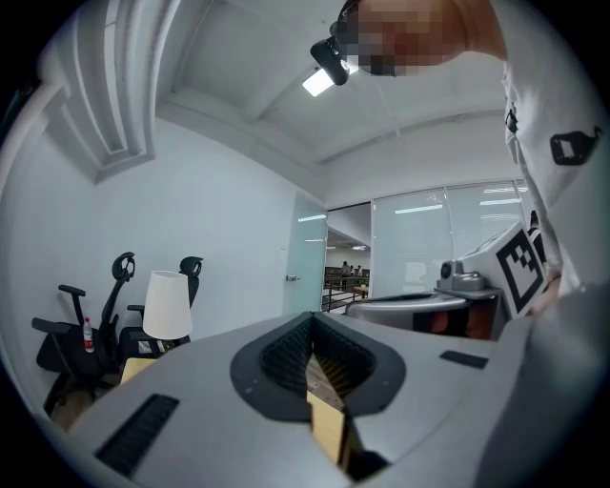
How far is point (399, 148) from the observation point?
76.47 inches

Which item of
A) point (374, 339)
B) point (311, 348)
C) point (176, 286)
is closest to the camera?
point (374, 339)

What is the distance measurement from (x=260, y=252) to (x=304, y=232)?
0.829 metres

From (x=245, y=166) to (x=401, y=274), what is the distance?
2485 mm

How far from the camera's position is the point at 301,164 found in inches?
97.40

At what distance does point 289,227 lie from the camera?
208.5 cm

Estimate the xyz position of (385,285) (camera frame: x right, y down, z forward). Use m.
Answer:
(1.079, 0.580, 1.807)

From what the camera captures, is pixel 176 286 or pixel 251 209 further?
pixel 251 209

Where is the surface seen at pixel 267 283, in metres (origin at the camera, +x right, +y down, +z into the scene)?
(-0.521, 0.517, 1.781)

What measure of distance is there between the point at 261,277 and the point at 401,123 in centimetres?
296.7

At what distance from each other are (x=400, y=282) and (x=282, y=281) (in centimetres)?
161.3

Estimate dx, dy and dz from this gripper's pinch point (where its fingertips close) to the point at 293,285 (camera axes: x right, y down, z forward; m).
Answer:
(-0.225, 0.570, 1.969)

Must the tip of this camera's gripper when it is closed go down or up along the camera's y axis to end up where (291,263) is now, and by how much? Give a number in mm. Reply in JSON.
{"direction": "down", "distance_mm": 238}

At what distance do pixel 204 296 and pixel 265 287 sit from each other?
2.405 feet

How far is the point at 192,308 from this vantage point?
1120 millimetres

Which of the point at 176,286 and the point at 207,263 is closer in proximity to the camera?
the point at 176,286

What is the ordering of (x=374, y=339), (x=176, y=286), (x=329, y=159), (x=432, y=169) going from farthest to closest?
(x=329, y=159) → (x=432, y=169) → (x=176, y=286) → (x=374, y=339)

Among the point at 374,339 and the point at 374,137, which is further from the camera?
the point at 374,137

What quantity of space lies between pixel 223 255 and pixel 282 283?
88.2cm

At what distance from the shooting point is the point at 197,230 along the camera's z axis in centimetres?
122.3

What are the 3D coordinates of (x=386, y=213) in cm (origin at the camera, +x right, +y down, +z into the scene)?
(117.8, -44.6, 196.8)

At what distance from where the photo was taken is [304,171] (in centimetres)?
253.9

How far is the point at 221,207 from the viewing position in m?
1.406

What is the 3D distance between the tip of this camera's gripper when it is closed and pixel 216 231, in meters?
1.595

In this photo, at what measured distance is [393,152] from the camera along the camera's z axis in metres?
2.021

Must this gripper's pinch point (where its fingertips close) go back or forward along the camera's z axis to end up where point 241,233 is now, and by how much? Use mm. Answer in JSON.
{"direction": "forward", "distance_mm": 1461}

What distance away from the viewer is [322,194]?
9.386 ft
